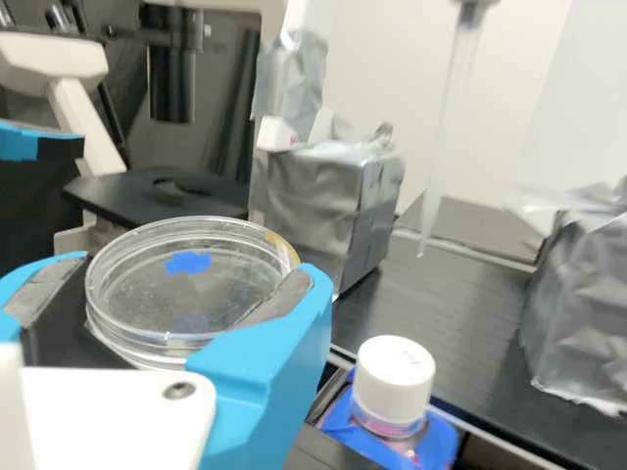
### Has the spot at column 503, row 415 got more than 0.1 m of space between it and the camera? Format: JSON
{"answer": true}

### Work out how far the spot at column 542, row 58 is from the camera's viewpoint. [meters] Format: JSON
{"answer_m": 0.88}

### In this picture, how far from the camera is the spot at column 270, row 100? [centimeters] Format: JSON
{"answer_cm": 33}

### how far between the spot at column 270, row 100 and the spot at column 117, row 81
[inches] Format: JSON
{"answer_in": 35}

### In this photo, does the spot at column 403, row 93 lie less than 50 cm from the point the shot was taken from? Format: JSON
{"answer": false}

